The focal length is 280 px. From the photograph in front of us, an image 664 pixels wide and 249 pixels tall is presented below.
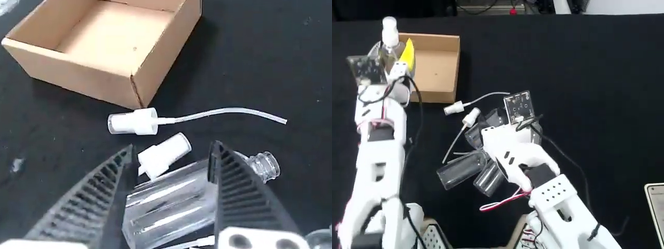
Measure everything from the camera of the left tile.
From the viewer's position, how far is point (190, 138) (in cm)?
24.1

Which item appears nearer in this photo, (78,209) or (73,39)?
(78,209)

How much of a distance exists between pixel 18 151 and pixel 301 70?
0.913 feet

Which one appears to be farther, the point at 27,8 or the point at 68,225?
the point at 27,8

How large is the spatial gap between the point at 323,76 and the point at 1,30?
1.331 feet

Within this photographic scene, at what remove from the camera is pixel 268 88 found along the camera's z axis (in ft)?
0.84

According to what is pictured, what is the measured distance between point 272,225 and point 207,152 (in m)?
0.15

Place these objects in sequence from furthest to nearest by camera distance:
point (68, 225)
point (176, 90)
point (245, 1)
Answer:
point (245, 1)
point (176, 90)
point (68, 225)

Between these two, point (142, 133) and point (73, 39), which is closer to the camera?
point (142, 133)

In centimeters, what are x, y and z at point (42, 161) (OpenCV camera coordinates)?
(-11.3, 3.4, 25.3)

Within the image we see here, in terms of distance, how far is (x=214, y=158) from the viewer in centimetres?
12.4

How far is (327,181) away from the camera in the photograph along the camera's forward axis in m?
0.20

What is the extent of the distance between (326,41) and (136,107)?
19.9 centimetres

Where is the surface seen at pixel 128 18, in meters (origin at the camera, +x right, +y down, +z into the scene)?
(-0.046, -0.134, 0.345)

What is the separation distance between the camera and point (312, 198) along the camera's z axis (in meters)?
0.20

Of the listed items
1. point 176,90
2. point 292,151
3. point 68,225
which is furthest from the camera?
point 176,90

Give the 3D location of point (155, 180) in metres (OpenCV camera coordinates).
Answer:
(-0.008, 0.043, 0.215)

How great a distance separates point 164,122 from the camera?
0.809 feet

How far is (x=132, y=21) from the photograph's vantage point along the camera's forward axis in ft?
1.12

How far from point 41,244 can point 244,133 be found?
0.19 metres

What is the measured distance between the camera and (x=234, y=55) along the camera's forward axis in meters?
0.29

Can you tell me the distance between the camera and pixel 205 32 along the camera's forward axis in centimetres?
31.3

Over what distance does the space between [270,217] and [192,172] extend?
0.401ft
